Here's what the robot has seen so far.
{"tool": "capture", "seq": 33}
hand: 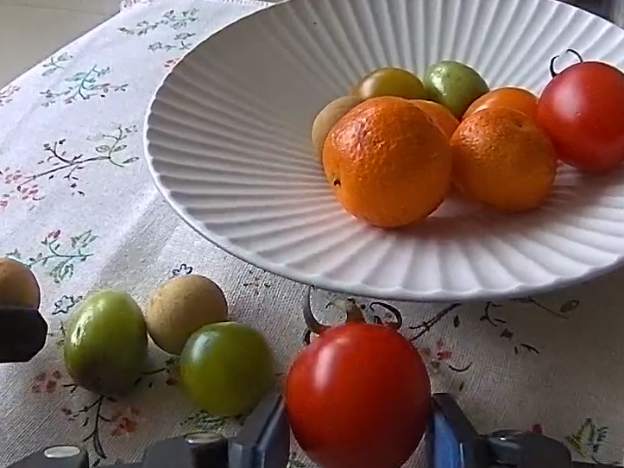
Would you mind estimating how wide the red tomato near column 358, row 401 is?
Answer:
Around 3.0 cm
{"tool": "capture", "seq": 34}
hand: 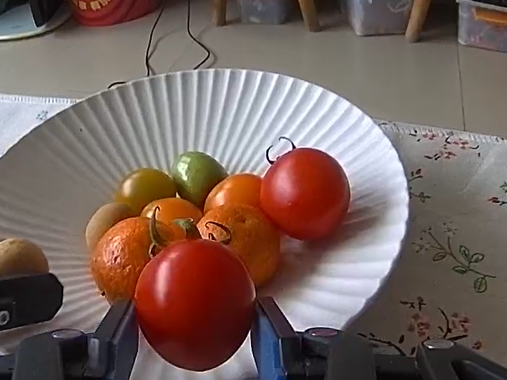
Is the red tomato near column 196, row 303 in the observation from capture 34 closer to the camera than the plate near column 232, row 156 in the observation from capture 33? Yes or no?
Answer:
Yes
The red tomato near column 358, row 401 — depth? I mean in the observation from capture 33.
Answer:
Around 11.9 cm
